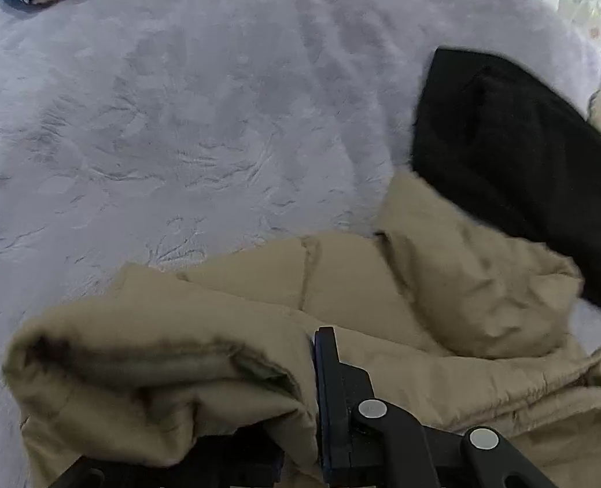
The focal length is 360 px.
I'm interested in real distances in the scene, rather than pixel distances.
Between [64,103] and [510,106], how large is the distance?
0.467 metres

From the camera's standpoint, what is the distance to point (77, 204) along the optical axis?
0.727 feet

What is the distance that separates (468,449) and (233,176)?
256 millimetres

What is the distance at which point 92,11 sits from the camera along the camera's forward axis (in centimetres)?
30.6

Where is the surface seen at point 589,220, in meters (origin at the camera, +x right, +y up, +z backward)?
(0.391, 0.032, -0.365)

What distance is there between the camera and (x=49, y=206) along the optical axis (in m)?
0.212

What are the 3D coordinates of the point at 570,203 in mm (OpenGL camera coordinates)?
(352, 53, -366)

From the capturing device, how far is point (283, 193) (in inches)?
11.39

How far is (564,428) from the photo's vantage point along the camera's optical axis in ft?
0.573

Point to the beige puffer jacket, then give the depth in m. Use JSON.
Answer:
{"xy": [444, 291], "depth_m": 0.236}

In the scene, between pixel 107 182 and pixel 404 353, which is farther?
pixel 107 182

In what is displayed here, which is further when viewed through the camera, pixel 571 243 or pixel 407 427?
pixel 571 243

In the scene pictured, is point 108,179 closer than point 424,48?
Yes

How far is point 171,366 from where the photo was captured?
0.061m

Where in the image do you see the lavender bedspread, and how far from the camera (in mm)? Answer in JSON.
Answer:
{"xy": [185, 113], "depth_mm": 289}

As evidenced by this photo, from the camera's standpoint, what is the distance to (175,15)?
0.341 m

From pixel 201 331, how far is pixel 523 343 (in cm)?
29.6

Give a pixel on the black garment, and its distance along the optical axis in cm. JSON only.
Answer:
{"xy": [527, 175], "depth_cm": 35.0}

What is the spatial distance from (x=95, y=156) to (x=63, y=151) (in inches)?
1.16

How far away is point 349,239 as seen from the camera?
0.245m
